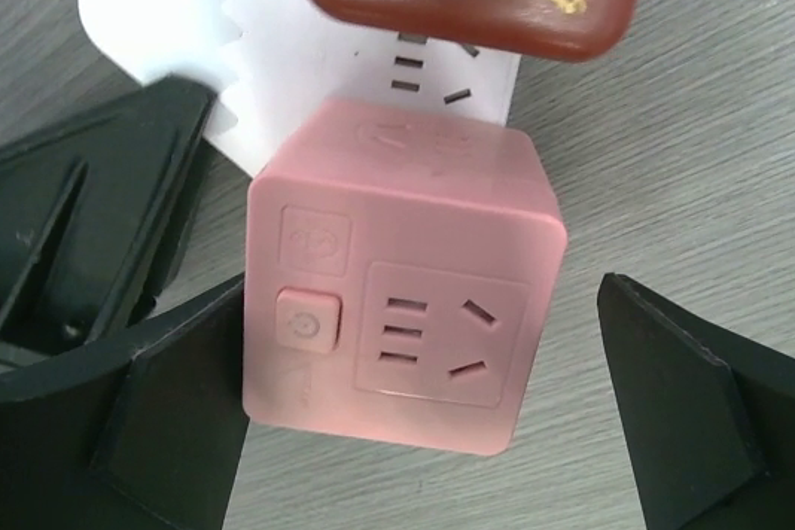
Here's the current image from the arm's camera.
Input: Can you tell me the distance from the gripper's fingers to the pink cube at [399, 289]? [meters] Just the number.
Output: 0.039
